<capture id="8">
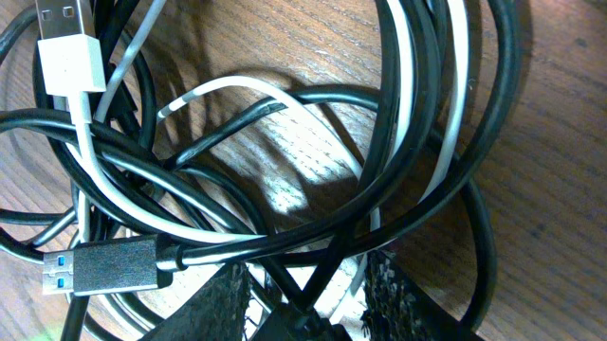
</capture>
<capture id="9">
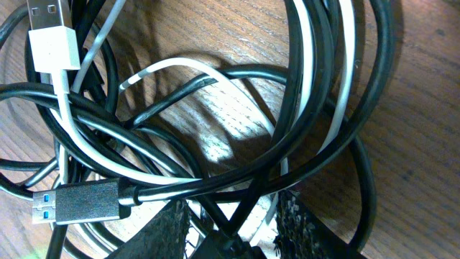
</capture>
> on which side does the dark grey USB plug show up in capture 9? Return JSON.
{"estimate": "left"}
